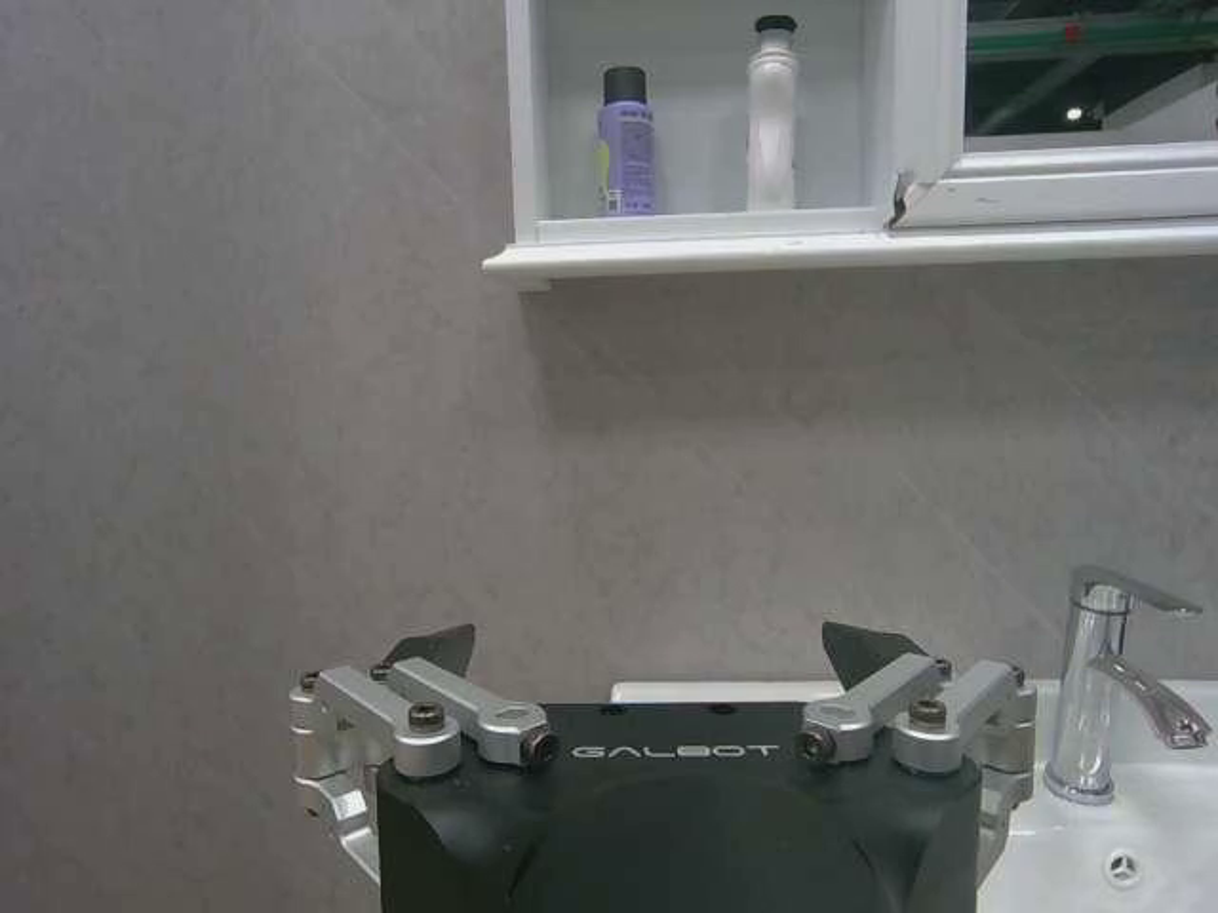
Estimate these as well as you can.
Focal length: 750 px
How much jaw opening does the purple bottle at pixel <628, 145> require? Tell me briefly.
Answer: About 1.6 in.
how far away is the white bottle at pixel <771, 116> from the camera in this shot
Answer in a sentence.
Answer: It's about 21.5 in away.
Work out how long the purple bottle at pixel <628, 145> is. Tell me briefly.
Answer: Probably 4.4 in.
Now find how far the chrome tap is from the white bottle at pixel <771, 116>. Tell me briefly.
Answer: 19.2 in
